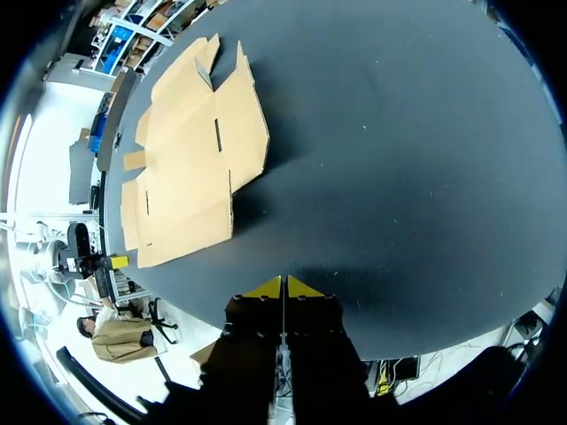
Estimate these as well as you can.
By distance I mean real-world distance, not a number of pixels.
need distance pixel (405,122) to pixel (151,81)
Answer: ~64.5 centimetres
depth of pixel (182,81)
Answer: Close to 22.8 centimetres.
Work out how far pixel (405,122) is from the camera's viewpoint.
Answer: Close to 9.6 centimetres.
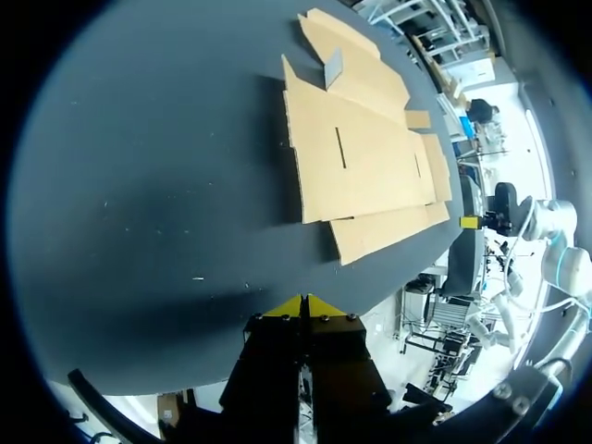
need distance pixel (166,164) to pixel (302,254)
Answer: ~11.5 centimetres
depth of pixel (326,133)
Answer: Close to 16.4 centimetres.
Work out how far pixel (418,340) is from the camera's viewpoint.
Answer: Close to 172.7 centimetres.
